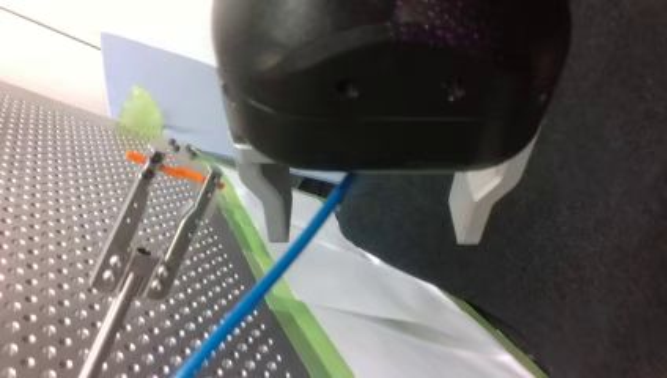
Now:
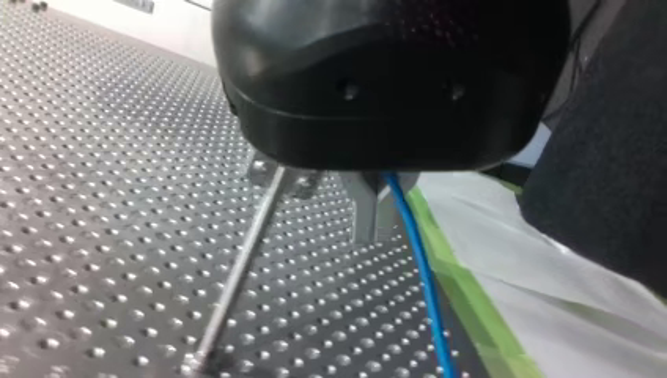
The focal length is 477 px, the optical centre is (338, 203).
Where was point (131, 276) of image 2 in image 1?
out of view
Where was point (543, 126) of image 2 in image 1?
hidden
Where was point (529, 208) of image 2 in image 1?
[347, 225]
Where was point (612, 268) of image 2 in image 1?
[414, 274]
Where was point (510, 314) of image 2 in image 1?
[340, 341]
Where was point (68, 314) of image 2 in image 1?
out of view
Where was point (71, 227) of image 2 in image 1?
out of view
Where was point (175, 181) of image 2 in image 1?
out of view
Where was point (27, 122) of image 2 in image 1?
out of view
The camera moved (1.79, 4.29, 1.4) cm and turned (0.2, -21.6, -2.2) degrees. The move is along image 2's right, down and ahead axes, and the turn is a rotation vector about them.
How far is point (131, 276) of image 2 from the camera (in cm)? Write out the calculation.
Match in image 1: out of view, so can't triangulate
Estimated depth ≈ 27.5 cm
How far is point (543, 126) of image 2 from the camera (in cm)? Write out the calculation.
Match in image 1: hidden, so can't triangulate
Estimated depth ≈ 120.1 cm
